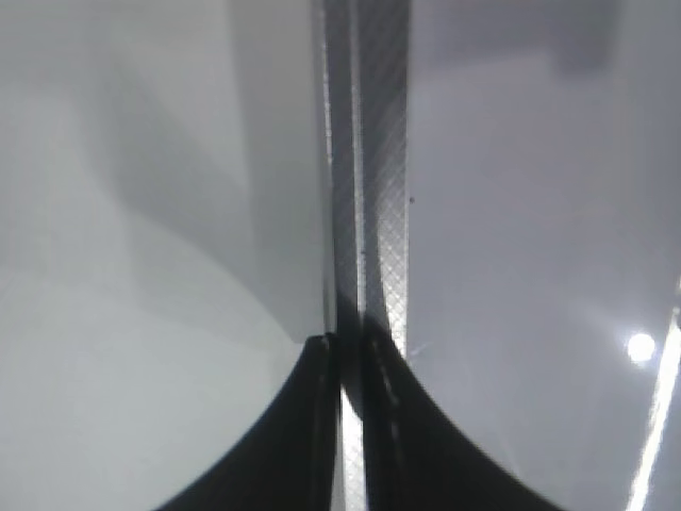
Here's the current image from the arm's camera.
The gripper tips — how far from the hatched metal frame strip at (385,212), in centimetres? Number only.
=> 4.3
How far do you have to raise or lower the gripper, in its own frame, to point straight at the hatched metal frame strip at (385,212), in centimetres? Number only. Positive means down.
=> -3.7
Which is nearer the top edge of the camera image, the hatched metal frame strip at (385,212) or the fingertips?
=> the hatched metal frame strip at (385,212)
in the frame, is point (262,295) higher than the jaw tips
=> yes
